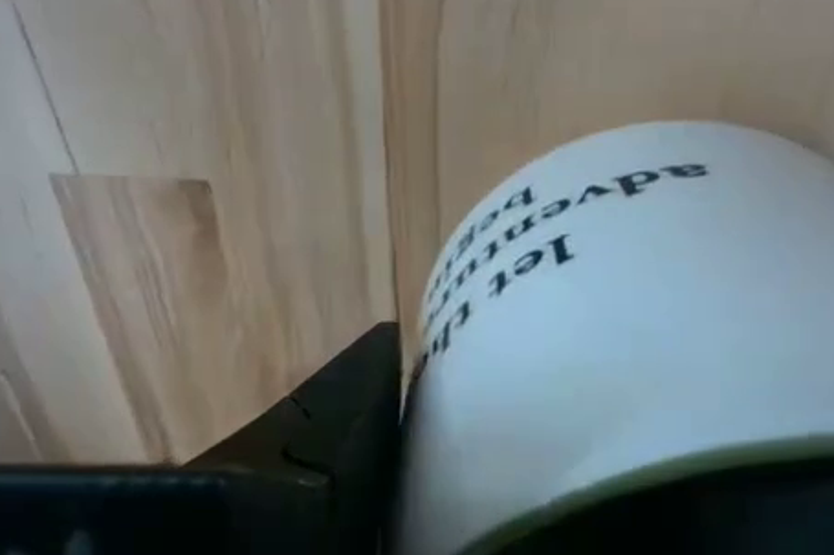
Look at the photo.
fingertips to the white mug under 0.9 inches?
No.

